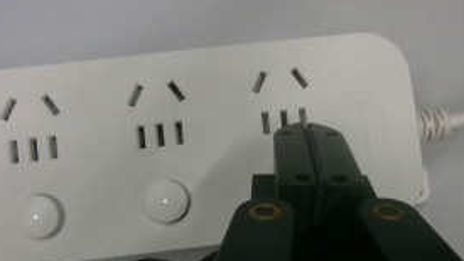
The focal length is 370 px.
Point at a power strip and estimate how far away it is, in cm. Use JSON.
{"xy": [95, 159], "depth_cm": 12.3}
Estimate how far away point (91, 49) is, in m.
0.156
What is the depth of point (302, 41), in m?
0.128
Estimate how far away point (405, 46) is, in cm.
16.1
